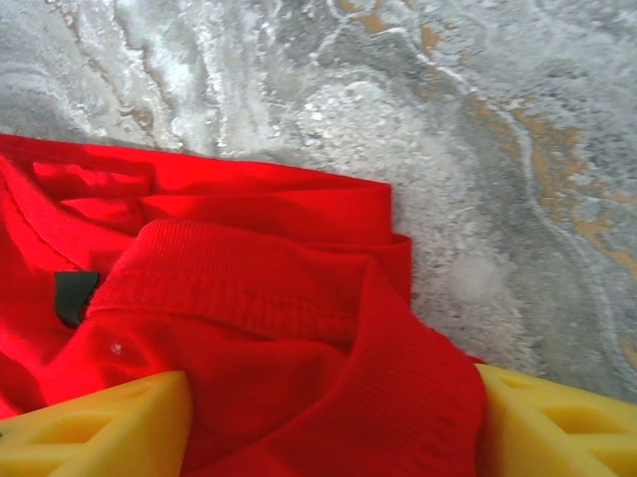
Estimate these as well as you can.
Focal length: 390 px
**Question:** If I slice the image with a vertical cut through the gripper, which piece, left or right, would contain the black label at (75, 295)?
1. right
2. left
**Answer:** 2.

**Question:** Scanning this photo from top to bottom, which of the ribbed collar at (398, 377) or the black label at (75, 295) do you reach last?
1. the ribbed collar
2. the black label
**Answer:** 1.

